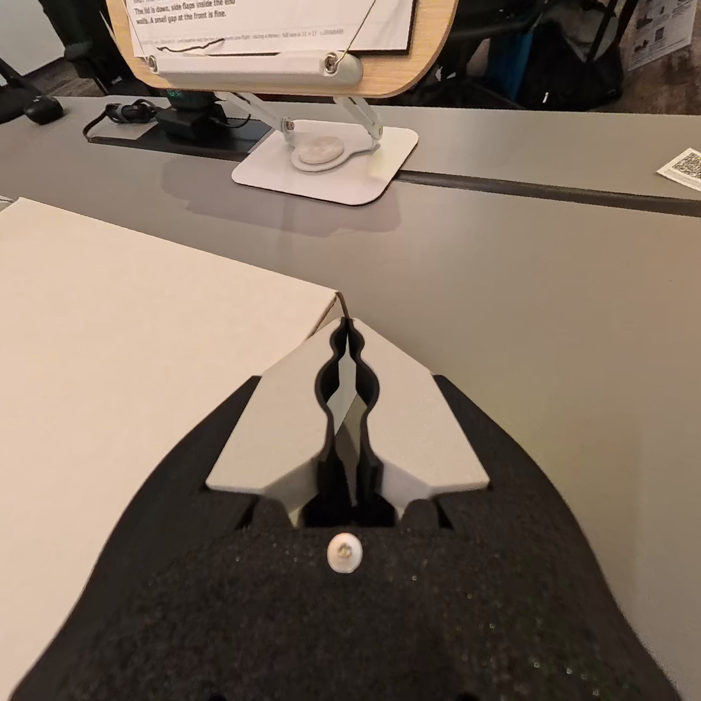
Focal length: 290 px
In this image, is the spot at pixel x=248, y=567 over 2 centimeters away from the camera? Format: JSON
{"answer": true}
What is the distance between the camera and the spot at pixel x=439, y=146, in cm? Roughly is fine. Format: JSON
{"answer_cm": 38}
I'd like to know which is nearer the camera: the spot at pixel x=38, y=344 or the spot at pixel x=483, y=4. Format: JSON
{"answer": "spot at pixel x=38, y=344"}
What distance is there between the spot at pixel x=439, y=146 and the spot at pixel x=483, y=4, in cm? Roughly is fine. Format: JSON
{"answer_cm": 137}
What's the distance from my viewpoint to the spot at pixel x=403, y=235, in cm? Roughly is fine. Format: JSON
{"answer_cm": 31}
